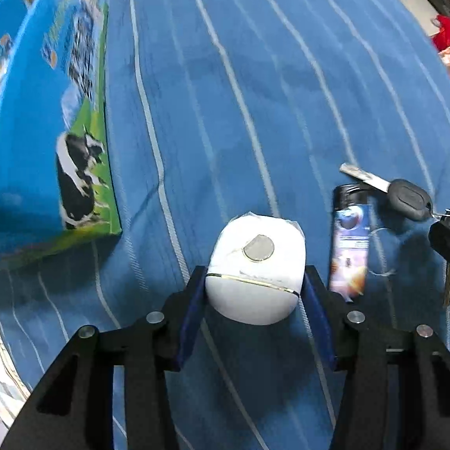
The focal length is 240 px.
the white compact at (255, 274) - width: 4 centimeters
